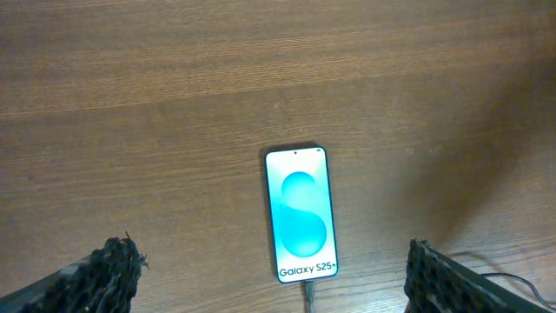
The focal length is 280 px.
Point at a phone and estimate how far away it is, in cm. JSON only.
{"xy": [298, 179], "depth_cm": 33.9}
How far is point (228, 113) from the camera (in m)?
0.342
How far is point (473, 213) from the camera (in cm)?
37.8
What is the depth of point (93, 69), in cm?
32.4
